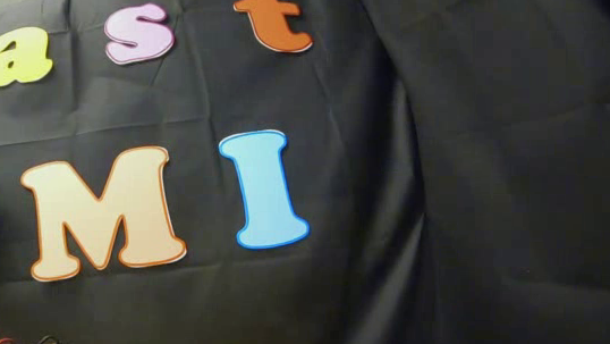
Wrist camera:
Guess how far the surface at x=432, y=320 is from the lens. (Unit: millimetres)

About 903 mm.

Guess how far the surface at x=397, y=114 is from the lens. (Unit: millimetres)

About 1069 mm.

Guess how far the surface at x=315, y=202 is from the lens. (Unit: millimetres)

About 878 mm.

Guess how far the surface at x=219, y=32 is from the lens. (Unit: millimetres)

About 1065 mm.

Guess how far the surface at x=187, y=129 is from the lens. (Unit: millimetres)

About 881 mm.

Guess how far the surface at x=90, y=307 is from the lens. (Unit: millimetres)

About 639 mm.

